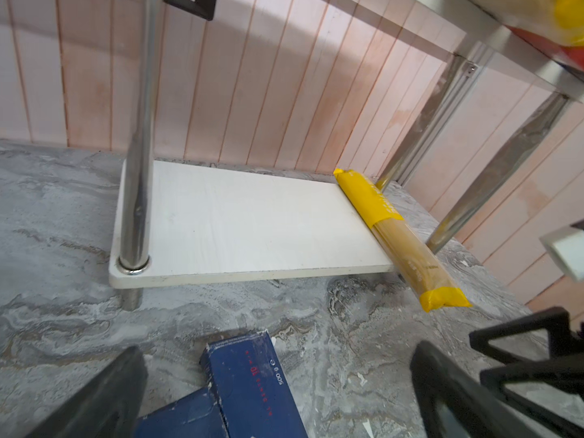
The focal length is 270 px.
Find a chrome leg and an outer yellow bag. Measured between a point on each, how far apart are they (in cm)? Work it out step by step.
Chrome leg: at (524, 140), depth ≈ 35.9 cm
Outer yellow bag: at (416, 262), depth ≈ 39.9 cm
Offset across the image ≈ 20.0 cm
Depth offset = 39.9 − 35.9 = 4.0 cm
Distance = √(offset across the image² + depth offset²) = √(20.0² + 4.0²) = 20.4 cm
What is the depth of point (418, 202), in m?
0.888
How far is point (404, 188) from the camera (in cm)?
92.1
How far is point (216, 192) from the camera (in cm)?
40.1
